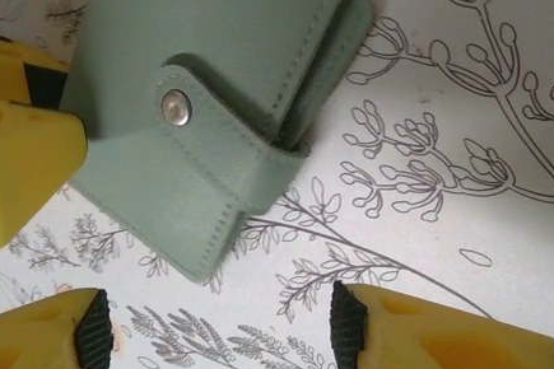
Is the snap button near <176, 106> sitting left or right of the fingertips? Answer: left
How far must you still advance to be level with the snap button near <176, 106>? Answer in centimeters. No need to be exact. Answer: 5
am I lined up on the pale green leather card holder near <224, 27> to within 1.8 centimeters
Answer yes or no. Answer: no
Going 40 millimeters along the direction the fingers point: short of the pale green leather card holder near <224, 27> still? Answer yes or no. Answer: yes
